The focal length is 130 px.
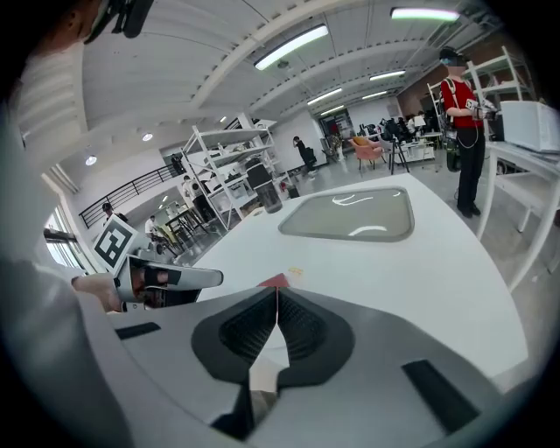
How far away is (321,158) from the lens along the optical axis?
219.33 inches

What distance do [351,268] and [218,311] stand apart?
0.688 ft

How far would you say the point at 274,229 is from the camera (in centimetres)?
46.0

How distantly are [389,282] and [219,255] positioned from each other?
499 mm

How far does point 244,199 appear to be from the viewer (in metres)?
2.176

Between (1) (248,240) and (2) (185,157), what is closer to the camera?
(1) (248,240)

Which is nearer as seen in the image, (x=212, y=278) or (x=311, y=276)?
(x=212, y=278)

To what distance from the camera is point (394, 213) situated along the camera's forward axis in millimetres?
251

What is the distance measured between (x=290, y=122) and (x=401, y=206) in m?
6.630

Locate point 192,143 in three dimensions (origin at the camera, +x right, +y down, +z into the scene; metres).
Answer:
(-1.341, -1.220, 1.657)

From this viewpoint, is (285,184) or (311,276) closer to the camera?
(311,276)

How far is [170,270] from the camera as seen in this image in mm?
139

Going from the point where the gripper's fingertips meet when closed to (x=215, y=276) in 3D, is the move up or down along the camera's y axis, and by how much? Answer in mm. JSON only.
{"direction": "down", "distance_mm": 27}

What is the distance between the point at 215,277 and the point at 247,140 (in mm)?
3729

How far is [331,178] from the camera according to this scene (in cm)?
359.2

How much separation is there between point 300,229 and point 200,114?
3441 mm

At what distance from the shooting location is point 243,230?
0.583 meters

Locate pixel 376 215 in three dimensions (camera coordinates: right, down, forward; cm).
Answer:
(23.6, -1.4, 27.8)

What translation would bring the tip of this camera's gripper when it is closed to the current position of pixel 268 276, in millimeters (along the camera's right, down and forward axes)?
(-17, 64, 165)

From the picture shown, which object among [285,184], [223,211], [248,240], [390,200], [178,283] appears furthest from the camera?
[285,184]

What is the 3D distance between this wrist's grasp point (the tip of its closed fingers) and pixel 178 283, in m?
0.133

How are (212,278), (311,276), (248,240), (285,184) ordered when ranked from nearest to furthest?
(212,278) → (311,276) → (248,240) → (285,184)

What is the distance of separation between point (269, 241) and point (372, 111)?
721.2 cm

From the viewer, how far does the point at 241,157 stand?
8.805ft

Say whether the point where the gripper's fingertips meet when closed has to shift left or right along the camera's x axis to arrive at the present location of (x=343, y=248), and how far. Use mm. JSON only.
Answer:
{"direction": "right", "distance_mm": 135}

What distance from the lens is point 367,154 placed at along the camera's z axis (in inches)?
108.64

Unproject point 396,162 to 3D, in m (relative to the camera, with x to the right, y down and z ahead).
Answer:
(2.756, -1.395, 2.342)
